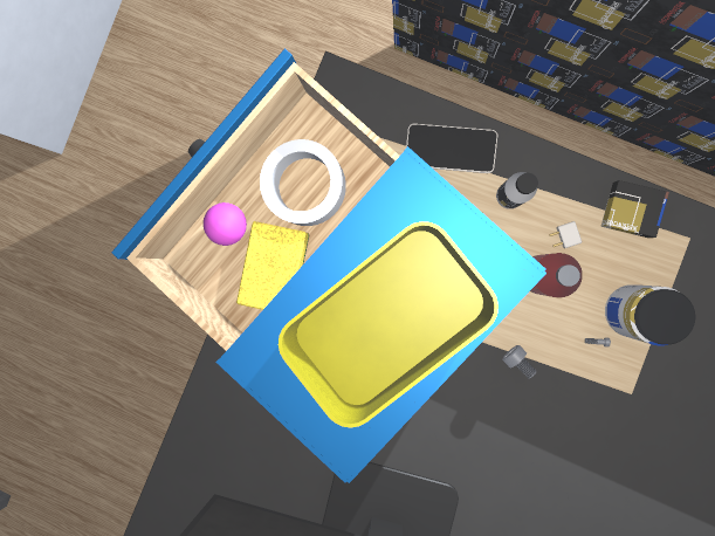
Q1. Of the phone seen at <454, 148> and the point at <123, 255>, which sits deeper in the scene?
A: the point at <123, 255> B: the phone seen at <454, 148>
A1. B: the phone seen at <454, 148>

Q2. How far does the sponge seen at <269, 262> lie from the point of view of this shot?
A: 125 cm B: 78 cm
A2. B: 78 cm

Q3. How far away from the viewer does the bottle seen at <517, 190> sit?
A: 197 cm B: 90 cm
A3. B: 90 cm

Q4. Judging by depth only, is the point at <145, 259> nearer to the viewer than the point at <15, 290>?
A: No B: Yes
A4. B: Yes

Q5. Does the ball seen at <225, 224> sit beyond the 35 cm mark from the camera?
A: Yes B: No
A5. A: Yes

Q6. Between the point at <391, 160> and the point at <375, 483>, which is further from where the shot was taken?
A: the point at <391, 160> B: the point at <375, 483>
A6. B: the point at <375, 483>

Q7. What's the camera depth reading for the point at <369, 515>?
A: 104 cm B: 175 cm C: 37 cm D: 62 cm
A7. A: 104 cm

